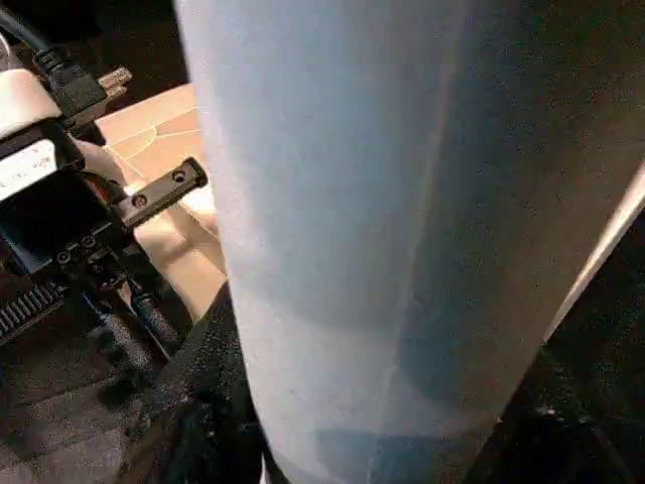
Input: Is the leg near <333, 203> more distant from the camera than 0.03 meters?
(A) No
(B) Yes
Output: (B)
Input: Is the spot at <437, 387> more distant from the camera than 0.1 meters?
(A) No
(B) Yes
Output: (A)
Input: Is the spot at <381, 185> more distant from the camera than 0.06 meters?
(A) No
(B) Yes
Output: (A)
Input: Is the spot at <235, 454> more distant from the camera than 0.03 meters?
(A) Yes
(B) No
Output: (A)
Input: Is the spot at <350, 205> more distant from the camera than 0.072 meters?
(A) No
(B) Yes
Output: (A)
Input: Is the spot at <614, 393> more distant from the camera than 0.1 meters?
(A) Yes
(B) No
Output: (A)
